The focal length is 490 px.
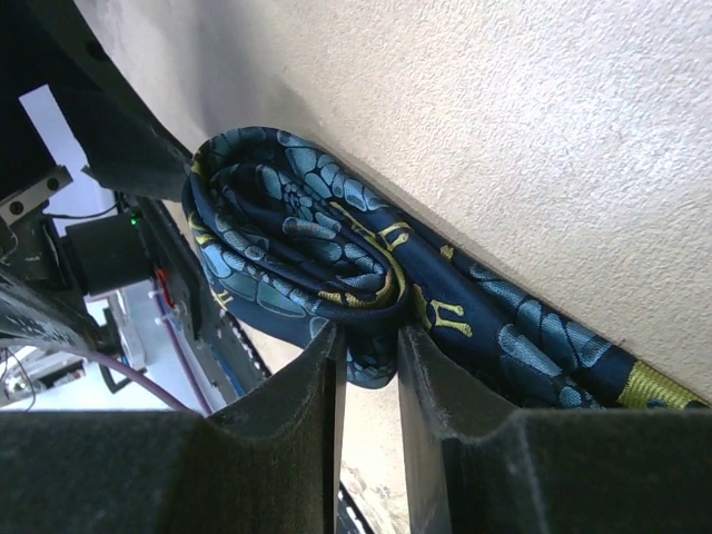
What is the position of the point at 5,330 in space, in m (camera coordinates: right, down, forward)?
(-0.118, 0.022, 0.165)

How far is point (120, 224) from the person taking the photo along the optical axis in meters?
0.413

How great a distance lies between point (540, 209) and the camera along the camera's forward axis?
3.98 inches

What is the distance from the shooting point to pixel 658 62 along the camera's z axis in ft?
0.243

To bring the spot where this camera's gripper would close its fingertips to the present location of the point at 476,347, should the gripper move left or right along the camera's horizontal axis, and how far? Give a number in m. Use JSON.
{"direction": "right", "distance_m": 0.024}

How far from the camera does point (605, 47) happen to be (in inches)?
3.15

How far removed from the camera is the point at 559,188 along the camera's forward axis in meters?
0.096

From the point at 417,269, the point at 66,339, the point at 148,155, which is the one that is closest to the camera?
the point at 417,269

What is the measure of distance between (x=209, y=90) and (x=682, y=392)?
22.8 cm

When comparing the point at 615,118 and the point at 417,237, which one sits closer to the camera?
the point at 615,118

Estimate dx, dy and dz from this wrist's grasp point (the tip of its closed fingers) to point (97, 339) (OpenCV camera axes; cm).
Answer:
(-8.8, 0.6, 0.9)

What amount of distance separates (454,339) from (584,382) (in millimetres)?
32

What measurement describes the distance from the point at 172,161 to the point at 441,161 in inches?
5.29

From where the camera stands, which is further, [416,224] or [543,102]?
[416,224]

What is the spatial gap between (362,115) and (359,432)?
0.142 meters

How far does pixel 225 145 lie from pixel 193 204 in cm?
2.4

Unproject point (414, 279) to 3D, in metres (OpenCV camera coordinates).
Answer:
(0.016, 0.003, 0.130)

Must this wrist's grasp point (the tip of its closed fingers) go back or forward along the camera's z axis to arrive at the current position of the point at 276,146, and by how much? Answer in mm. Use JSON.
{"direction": "forward", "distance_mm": 20}

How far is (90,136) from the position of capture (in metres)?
0.218

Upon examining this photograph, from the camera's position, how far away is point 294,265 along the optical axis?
146 mm

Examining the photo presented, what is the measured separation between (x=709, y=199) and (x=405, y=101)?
0.244 ft

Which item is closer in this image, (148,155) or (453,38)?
(453,38)

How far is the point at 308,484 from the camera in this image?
0.071m

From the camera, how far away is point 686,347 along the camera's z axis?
83 mm

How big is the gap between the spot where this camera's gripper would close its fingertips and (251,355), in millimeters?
189

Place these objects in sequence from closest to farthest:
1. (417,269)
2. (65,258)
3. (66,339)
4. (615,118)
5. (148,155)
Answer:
(615,118) → (417,269) → (66,339) → (148,155) → (65,258)

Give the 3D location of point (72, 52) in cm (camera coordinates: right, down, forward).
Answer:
(-11.1, -8.4, 19.5)
